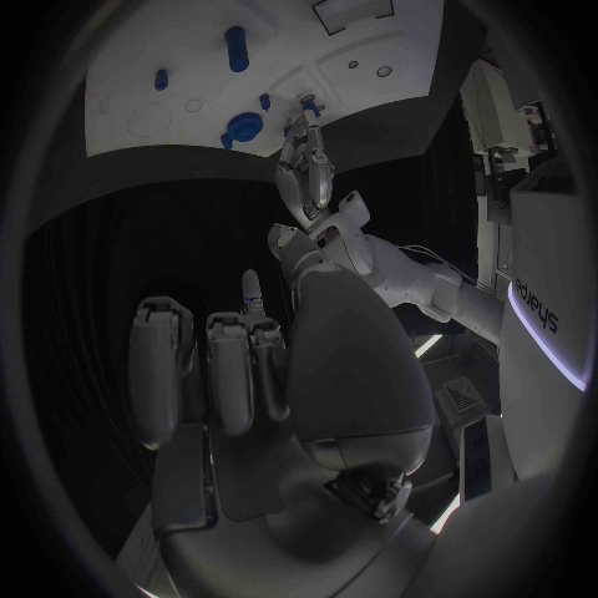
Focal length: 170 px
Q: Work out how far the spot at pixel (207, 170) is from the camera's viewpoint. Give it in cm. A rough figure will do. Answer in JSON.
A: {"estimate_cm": 34}
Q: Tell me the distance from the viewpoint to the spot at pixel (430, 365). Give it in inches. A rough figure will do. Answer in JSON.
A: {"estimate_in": 93}
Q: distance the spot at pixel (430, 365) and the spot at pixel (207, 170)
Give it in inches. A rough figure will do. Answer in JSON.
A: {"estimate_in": 140}
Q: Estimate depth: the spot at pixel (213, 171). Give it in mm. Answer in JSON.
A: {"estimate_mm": 361}
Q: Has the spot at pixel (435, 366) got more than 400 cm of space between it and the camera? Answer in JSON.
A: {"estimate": false}
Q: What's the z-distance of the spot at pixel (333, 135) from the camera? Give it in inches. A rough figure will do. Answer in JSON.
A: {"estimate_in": 13}
